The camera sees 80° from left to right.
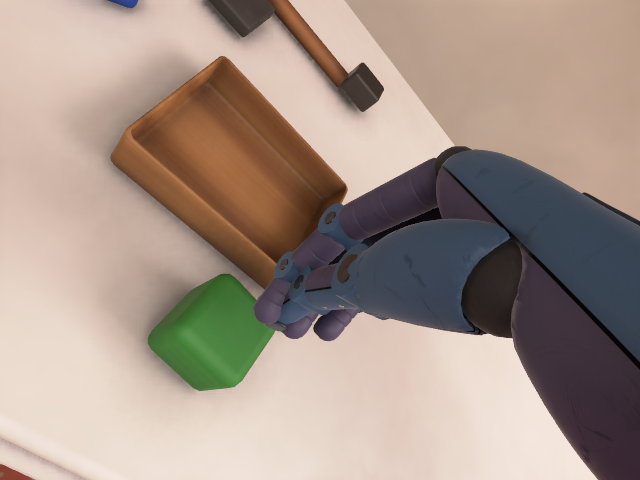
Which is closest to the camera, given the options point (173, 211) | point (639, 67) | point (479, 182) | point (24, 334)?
point (479, 182)

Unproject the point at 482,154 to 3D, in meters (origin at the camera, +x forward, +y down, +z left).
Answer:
(0.115, -0.026, -0.049)

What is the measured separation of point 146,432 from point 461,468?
315 millimetres

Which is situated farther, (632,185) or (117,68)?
(632,185)

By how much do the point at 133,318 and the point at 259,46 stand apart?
0.292 m

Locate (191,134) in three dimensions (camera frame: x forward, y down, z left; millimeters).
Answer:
(292, -80, 98)

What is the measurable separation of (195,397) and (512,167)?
0.712 feet

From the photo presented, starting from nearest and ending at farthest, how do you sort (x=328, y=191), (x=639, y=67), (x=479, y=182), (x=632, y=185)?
(x=479, y=182)
(x=328, y=191)
(x=639, y=67)
(x=632, y=185)

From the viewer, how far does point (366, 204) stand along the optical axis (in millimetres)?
152

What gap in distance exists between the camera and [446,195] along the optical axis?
112mm

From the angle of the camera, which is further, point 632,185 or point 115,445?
point 632,185

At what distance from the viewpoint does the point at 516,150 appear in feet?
3.493

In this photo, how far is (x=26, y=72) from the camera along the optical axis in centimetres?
23.0

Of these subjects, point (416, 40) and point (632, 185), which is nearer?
point (416, 40)

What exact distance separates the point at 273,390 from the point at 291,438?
35 millimetres

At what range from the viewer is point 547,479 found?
486 millimetres

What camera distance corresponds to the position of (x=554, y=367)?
2.59 inches

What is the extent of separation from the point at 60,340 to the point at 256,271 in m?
0.122

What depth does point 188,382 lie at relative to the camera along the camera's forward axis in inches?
8.88

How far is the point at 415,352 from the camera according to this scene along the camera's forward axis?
39.2 centimetres

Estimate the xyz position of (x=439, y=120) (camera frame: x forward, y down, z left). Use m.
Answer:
(1.079, -0.337, -0.337)

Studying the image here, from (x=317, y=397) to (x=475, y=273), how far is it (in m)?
0.241

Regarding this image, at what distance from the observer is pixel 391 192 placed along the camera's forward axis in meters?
0.144
